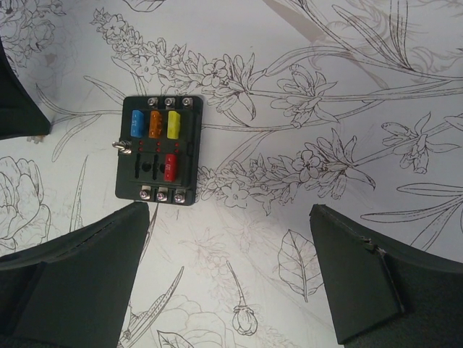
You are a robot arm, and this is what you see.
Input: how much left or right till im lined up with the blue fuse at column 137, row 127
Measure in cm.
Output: 6.5 cm left.
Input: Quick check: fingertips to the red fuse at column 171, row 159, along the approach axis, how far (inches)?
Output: 2.1 in.
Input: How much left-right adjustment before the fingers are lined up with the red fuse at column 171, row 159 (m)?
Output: 0.038 m left.
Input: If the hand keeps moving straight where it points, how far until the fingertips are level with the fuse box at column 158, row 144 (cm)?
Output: 7.2 cm.
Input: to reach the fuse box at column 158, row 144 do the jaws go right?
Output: No.
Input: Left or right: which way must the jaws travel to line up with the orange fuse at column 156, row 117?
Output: Left.
